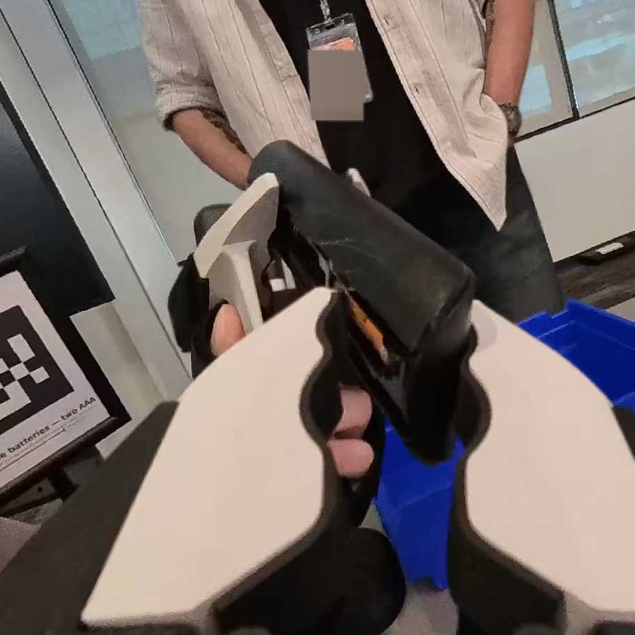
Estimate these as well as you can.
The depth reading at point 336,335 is 12.6 centimetres.
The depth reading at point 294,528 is 7.3 centimetres.
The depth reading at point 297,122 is 75.7 centimetres.
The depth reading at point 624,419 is 8.3 centimetres.
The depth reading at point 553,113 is 292.8 centimetres.
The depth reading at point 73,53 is 268.6 centimetres.
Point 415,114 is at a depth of 77.2 centimetres.
